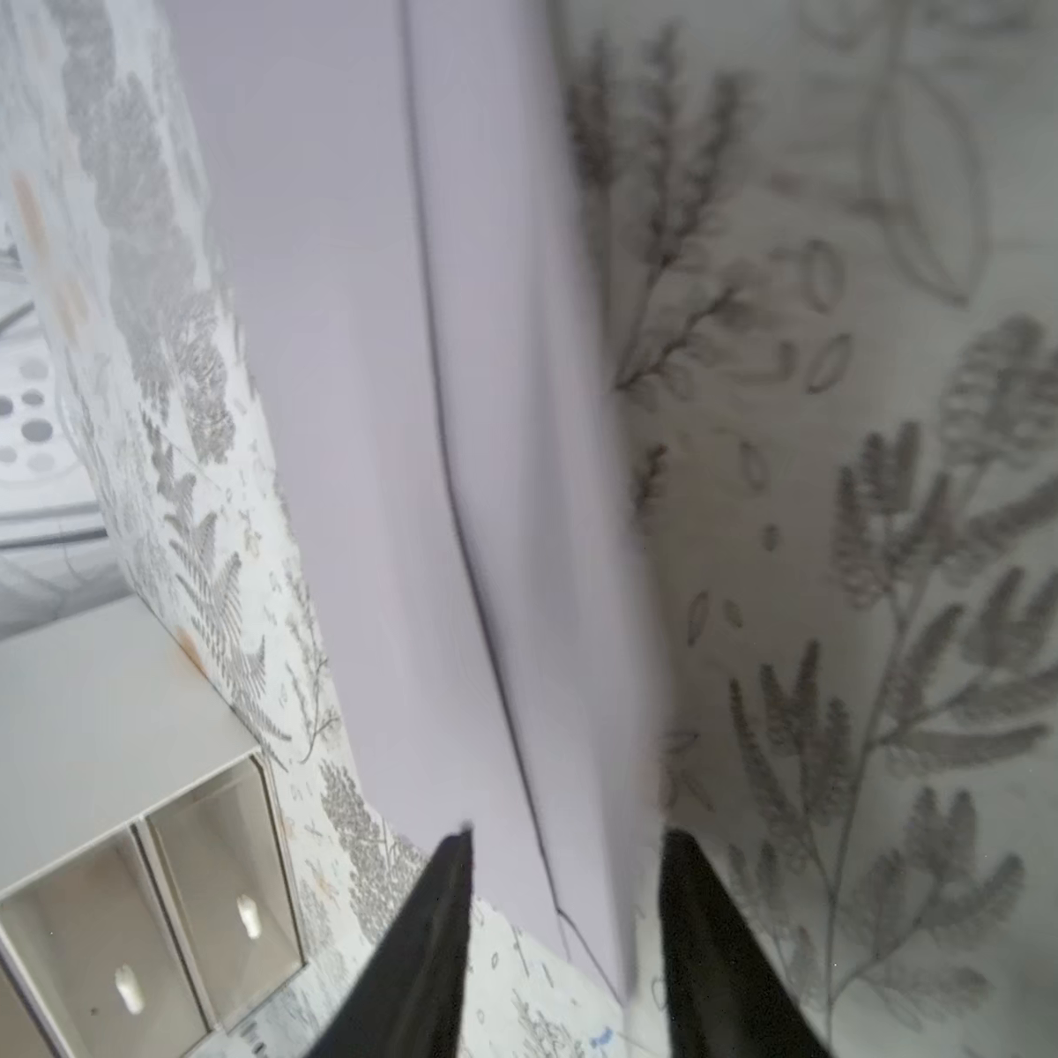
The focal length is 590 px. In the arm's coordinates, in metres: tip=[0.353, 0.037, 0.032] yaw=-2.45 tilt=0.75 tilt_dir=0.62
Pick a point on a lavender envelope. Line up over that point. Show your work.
Lavender envelope: at (323, 368)
Going straight down, the gripper lands at: (639, 797)
Gap right in the image ≈ -0.093 m
Gap up in the image ≈ 0.062 m
Image right, in the arm's axes = (cos(yaw), sin(yaw)) = (cos(-2.45), sin(-2.45)) = (-0.770, -0.638)
Image up, in the arm's axes = (-sin(yaw), cos(yaw)) = (0.638, -0.770)
Move = gap right * image right + gap up * image up = -0.093 * (-0.770, -0.638) + 0.062 * (0.638, -0.770) = (0.111, 0.012) m
Goal = tip + move = (0.353, 0.037) + (0.111, 0.012) = (0.464, 0.049) m
Length of the move = sqrt(0.111^2 + 0.012^2) = 0.112 m
Lined up to begin with (within 0.02 m)? 0.112 >= 0.02, so no
